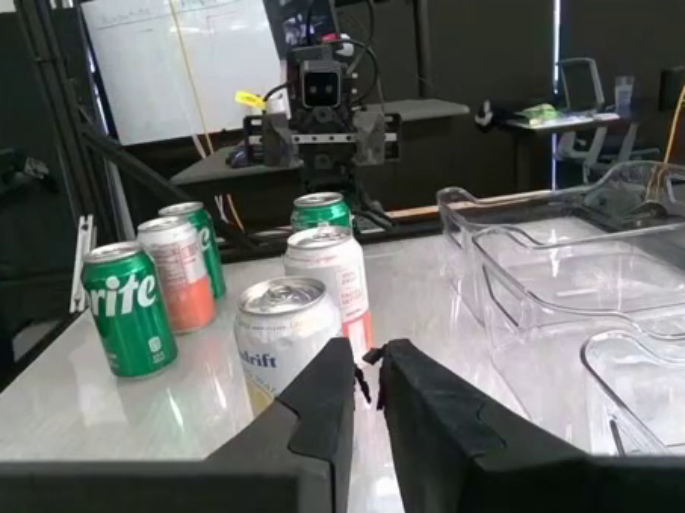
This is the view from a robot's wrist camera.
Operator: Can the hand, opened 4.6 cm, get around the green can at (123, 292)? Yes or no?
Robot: no
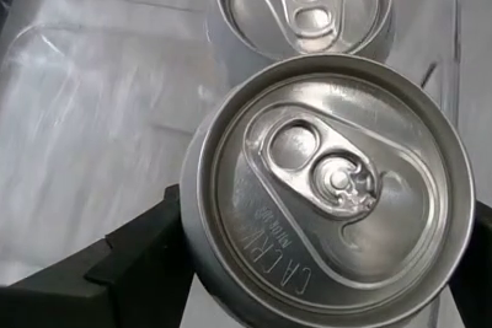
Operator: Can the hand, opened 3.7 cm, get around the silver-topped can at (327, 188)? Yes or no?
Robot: no
